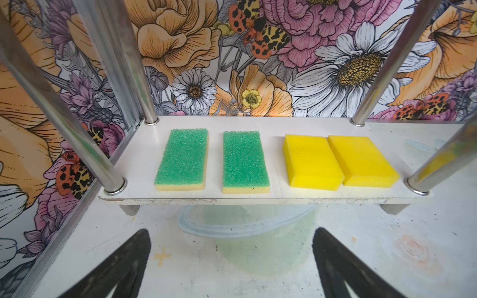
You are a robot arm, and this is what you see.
Query: Is the sponge @ (181, 172) beyond where the jaws end up after a 7 cm advance along their pointing direction? Return a boolean.
Result: True
Query: In the left-right direction, how far is the sponge @ (181, 172) from the fingers in cm?
Result: 7.2 to the left
